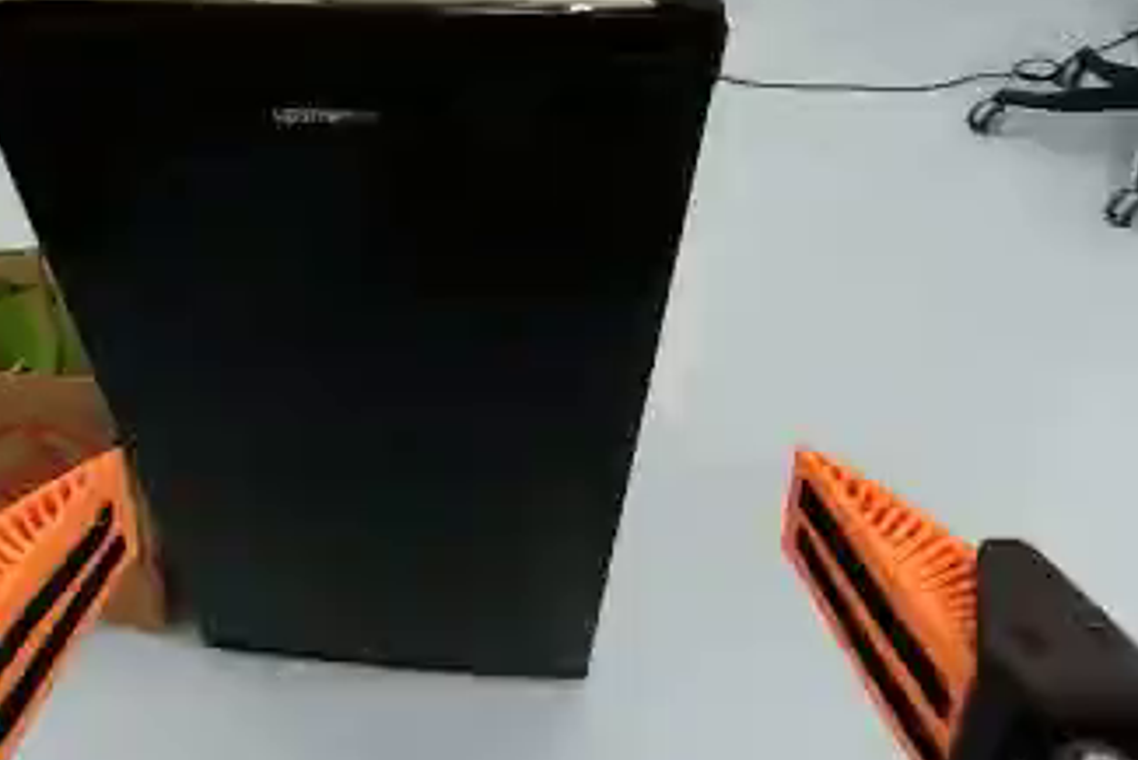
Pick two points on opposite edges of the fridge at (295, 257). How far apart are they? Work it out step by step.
Actual span: about 44.0 cm
Edges: (47, 257), (677, 257)
Span in pixels = 677 - 47 = 630 px
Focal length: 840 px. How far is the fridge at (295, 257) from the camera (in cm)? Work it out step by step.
Depth = focal length * actual span / span in pixels = 840 * 44.0 / 630 = 58.7 cm
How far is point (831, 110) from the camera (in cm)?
194.8
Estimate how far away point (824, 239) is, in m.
1.566
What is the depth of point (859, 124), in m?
1.899
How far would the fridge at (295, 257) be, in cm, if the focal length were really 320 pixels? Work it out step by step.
Depth = focal length * actual span / span in pixels = 320 * 44.0 / 630 = 22.3 cm
